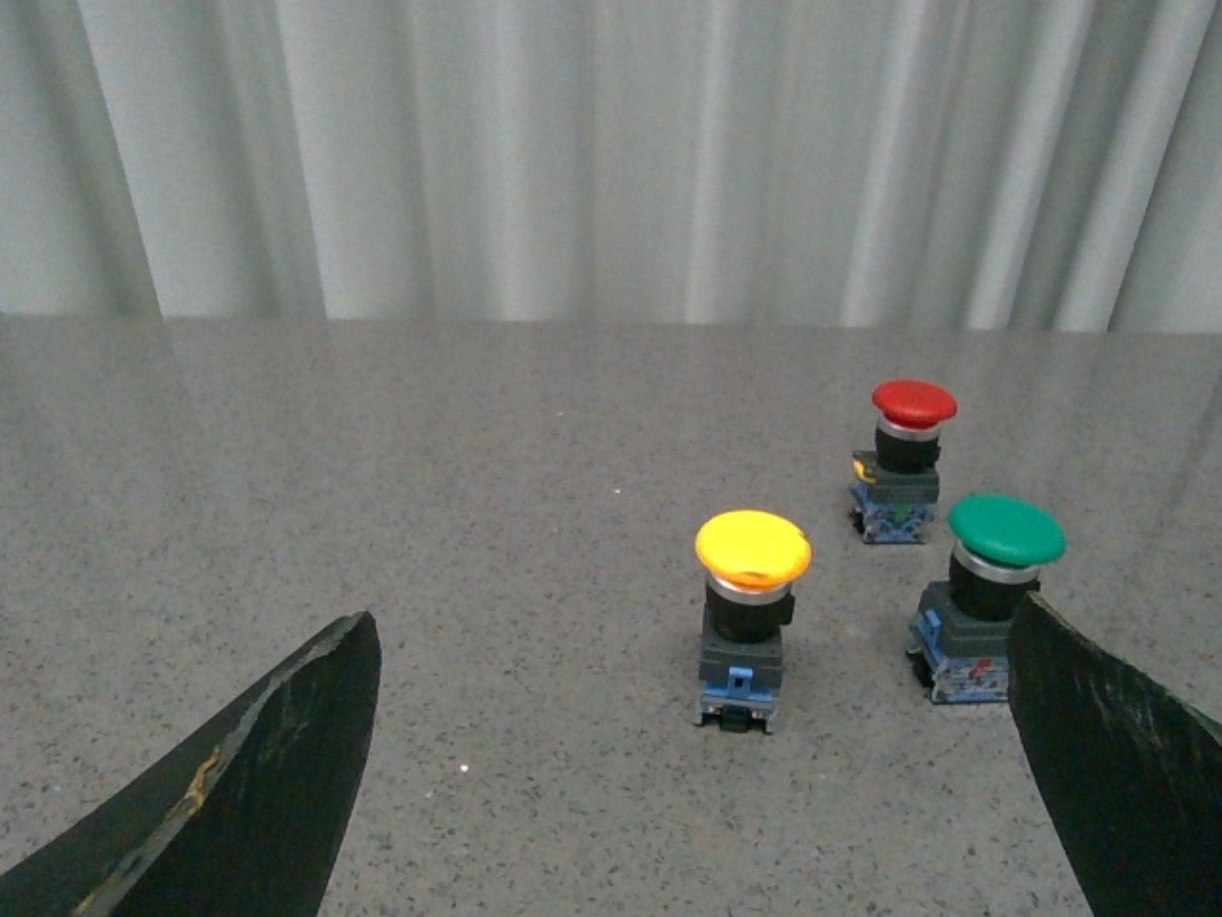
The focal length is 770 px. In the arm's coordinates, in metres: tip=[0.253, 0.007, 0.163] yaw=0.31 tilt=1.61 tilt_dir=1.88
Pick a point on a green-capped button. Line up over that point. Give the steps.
Green-capped button: pixel (1003, 530)
Going straight down, the gripper lands: below the picture
Error right in the picture ≈ 0.133 m
Error up in the picture ≈ 0.147 m
Picture right, in the arm's axes = (cos(yaw), sin(yaw)) = (cos(0.31), sin(0.31)) = (0.952, 0.305)
Picture up, in the arm's axes = (-sin(yaw), cos(yaw)) = (-0.305, 0.952)
Move = error right * picture right + error up * picture up = 0.133 * (0.952, 0.305) + 0.147 * (-0.305, 0.952) = (0.082, 0.181) m
Goal = tip + move = (0.253, 0.007) + (0.082, 0.181) = (0.335, 0.188) m
Length of the move = sqrt(0.082^2 + 0.181^2) = 0.199 m
Lined up before moving (within 0.02 m)? 0.199 >= 0.02, so no
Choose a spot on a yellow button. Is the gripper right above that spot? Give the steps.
Yellow button: pixel (753, 549)
Going straight down, the gripper lands: below the picture
Error right in the picture ≈ 0.043 m
Error up in the picture ≈ 0.137 m
Picture right, in the arm's axes = (cos(yaw), sin(yaw)) = (cos(0.31), sin(0.31)) = (0.952, 0.305)
Picture up, in the arm's axes = (-sin(yaw), cos(yaw)) = (-0.305, 0.952)
Move = error right * picture right + error up * picture up = 0.043 * (0.952, 0.305) + 0.137 * (-0.305, 0.952) = (-0.001, 0.144) m
Goal = tip + move = (0.253, 0.007) + (-0.001, 0.144) = (0.252, 0.151) m
Length of the move = sqrt((-0.001)^2 + 0.144^2) = 0.144 m
Lined up (within 0.02 m)? 0.144 >= 0.02, so no
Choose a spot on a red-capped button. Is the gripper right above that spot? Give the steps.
Red-capped button: pixel (909, 402)
Going straight down, the gripper lands: below the picture
Error right in the picture ≈ 0.134 m
Error up in the picture ≈ 0.249 m
Picture right, in the arm's axes = (cos(yaw), sin(yaw)) = (cos(0.31), sin(0.31)) = (0.952, 0.305)
Picture up, in the arm's axes = (-sin(yaw), cos(yaw)) = (-0.305, 0.952)
Move = error right * picture right + error up * picture up = 0.134 * (0.952, 0.305) + 0.249 * (-0.305, 0.952) = (0.052, 0.278) m
Goal = tip + move = (0.253, 0.007) + (0.052, 0.278) = (0.305, 0.285) m
Length of the move = sqrt(0.052^2 + 0.278^2) = 0.283 m
Lined up (within 0.02 m)? 0.283 >= 0.02, so no
